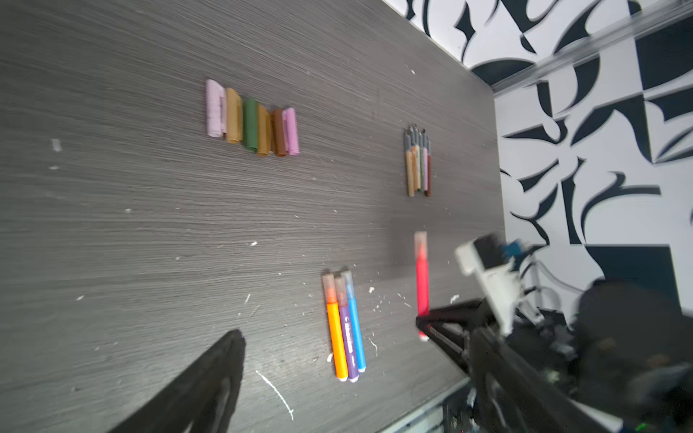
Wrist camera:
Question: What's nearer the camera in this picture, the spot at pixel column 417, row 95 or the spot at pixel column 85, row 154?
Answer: The spot at pixel column 85, row 154

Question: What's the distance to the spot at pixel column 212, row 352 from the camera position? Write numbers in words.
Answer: Seventy-eight millimetres

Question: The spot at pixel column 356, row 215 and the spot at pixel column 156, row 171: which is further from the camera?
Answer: The spot at pixel column 356, row 215

